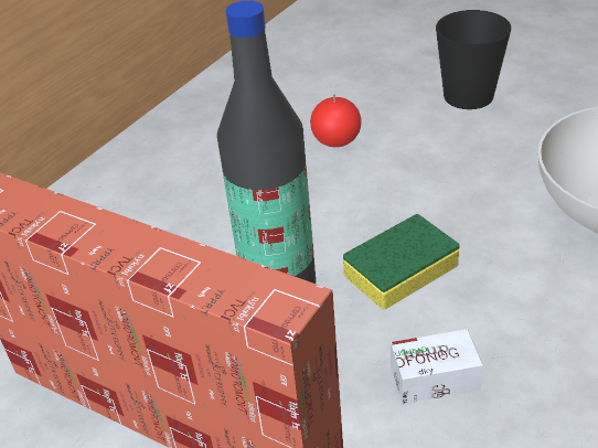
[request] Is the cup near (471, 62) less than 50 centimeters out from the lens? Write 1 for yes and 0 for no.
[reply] 0
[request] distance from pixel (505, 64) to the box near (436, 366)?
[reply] distance from pixel (505, 64) to the box near (436, 366) is roughly 57.7 centimeters
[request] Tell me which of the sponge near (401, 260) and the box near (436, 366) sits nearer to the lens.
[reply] In the comparison between the sponge near (401, 260) and the box near (436, 366), the closer to the camera is the box.
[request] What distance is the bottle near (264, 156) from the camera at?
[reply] The range from the camera to the bottle near (264, 156) is 71.4 centimeters.
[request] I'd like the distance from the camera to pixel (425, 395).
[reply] The camera sees pixel (425, 395) at a depth of 73.1 centimeters.
